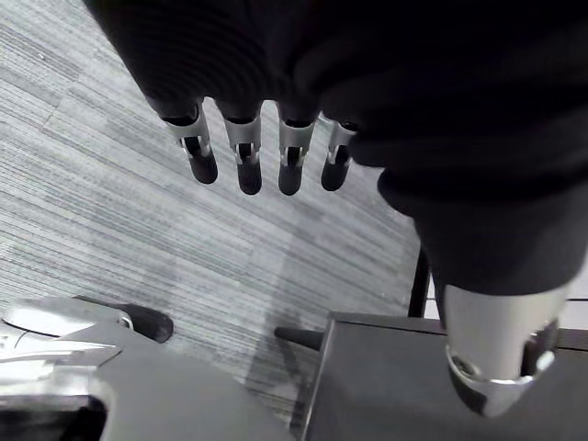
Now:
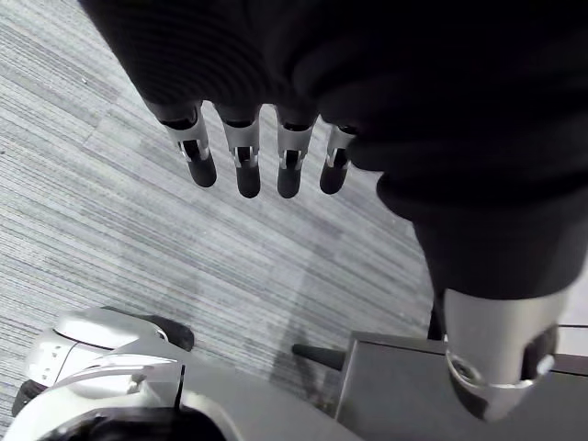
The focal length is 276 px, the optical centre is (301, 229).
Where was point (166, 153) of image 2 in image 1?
[135, 134]
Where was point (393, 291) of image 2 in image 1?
[374, 272]
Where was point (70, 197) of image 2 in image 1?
[32, 182]
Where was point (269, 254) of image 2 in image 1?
[249, 239]
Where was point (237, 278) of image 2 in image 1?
[216, 264]
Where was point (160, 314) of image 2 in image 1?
[136, 303]
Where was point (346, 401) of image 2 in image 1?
[324, 380]
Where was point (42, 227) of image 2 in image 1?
[4, 215]
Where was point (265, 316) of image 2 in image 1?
[245, 300]
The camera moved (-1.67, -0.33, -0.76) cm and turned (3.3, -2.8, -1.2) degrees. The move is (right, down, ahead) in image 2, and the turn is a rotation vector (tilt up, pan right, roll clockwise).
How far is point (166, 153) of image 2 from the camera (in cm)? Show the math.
Same point in image 1: (135, 134)
Lens distortion: small
With the camera's turn undone = (135, 134) rotated by (-3.3, 2.8, 1.2) degrees = (157, 151)
Disparity in x = 157 - 166 = -9 px, too small to triangulate
Depth ~ 63.2 cm
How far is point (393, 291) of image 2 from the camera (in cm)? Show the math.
Same point in image 1: (374, 272)
Lens distortion: small
With the camera's turn undone = (374, 272) rotated by (-3.3, 2.8, 1.2) degrees = (388, 291)
Disparity in x = 388 - 393 = -5 px, too small to triangulate
Depth ~ 84.7 cm
